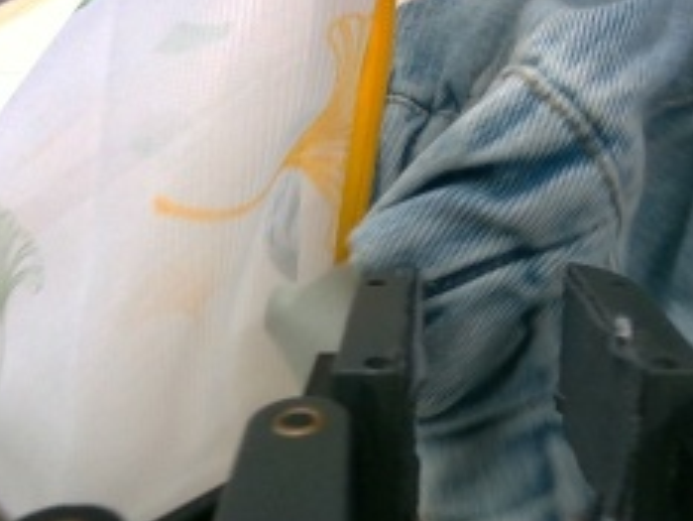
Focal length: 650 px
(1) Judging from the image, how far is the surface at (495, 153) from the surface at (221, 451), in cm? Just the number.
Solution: 13.4
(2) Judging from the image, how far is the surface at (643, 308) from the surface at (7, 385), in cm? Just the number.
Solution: 22.9
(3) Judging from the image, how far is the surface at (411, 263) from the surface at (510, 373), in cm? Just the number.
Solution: 3.7
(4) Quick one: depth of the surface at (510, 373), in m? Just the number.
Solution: 0.135
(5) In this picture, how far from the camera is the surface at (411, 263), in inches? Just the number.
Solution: 4.7
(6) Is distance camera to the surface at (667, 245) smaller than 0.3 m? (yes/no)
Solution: yes
